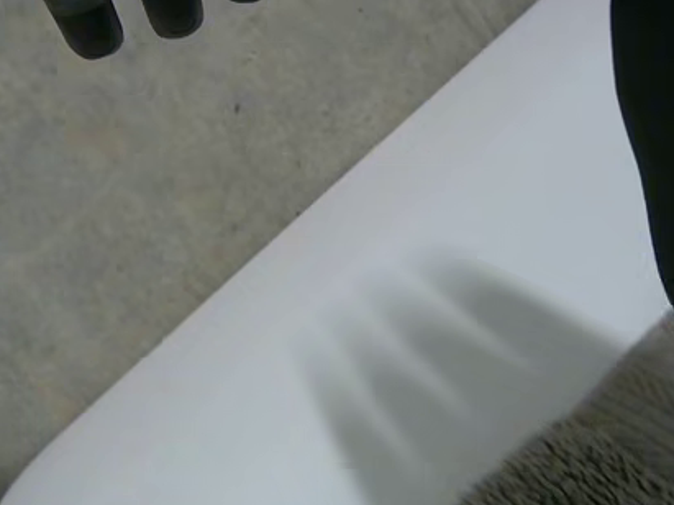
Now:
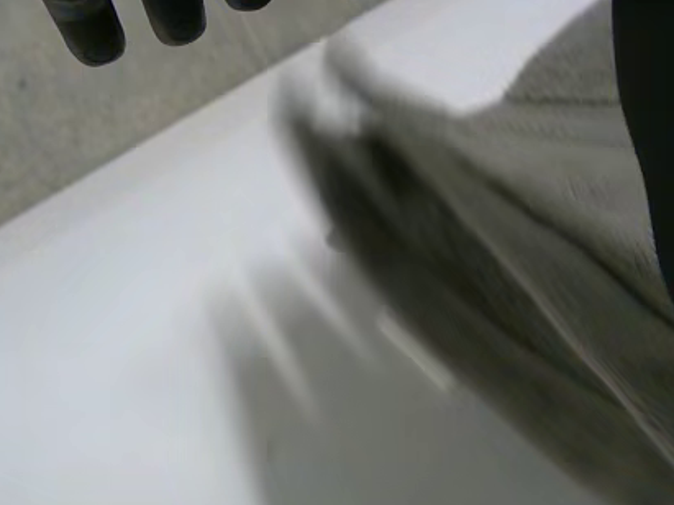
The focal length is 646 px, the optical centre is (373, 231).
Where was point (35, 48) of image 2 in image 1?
[244, 64]
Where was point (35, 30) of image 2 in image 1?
[242, 44]
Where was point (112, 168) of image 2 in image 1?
[350, 184]
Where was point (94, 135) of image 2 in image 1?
[317, 152]
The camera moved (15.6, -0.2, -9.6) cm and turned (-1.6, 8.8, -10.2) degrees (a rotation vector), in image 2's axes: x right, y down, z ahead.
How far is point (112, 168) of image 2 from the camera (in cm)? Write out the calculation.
In image 1: (350, 184)
Lens distortion: small
Corrected for the turn = (350, 184) rotated by (1.6, -8.8, 10.2) degrees = (260, 153)
Parallax in x = 260 - 112 = 148 px
Pixels from centre = 260 - 373 = -113 px
Depth = (focal length × move right - pixels from centre × move ahead) / parallax = (646 × 15.6 - (-113) × (-9.6)) / 148 = (10077.6 - 1084.8) / 148 = 8992.8 / 148 = 60.8 cm
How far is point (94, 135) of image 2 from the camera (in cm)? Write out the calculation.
In image 1: (317, 152)
Lens distortion: small
Corrected for the turn = (317, 152) rotated by (1.6, -8.8, 10.2) degrees = (232, 114)
Parallax in x = 232 - 94 = 138 px
Pixels from centre = 232 - 373 = -141 px
Depth = (focal length × move right - pixels from centre × move ahead) / parallax = (646 × 15.6 - (-141) × (-9.6)) / 138 = (10077.6 - 1353.6) / 138 = 8724 / 138 = 63.2 cm
